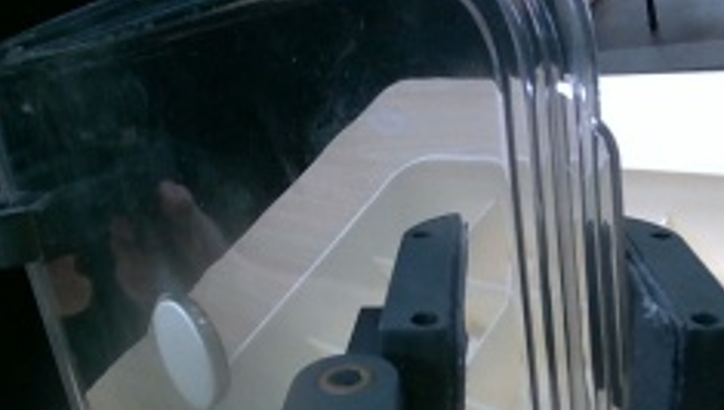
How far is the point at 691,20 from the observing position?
1674 millimetres

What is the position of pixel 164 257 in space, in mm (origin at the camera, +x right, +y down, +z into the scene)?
(-71, 20, 260)

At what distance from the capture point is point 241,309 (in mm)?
230

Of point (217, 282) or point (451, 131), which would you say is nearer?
point (451, 131)

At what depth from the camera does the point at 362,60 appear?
0.162 meters

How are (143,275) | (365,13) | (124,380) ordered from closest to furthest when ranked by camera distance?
(365,13), (143,275), (124,380)

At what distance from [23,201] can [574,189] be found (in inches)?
11.14

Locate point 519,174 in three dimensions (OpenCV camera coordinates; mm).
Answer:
(21, -4, 89)

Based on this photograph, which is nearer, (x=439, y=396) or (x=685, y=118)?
(x=439, y=396)

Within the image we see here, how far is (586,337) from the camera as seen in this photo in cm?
8.8

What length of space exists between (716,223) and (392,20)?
0.219 metres

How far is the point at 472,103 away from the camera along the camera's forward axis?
0.141m

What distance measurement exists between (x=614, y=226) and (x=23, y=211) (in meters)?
0.278

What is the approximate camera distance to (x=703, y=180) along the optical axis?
0.278 m

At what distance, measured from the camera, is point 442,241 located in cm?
9.8

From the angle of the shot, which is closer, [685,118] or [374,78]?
[374,78]

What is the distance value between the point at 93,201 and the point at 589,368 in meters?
0.238

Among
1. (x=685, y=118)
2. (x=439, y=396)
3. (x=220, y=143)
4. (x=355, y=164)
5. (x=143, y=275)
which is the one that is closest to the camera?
(x=439, y=396)

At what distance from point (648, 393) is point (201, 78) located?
0.173 meters

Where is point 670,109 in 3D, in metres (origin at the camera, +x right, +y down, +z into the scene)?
(0.217, -0.068, 0.446)

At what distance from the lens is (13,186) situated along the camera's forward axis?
320 millimetres

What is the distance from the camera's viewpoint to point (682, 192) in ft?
0.953

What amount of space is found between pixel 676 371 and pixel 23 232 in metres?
0.291
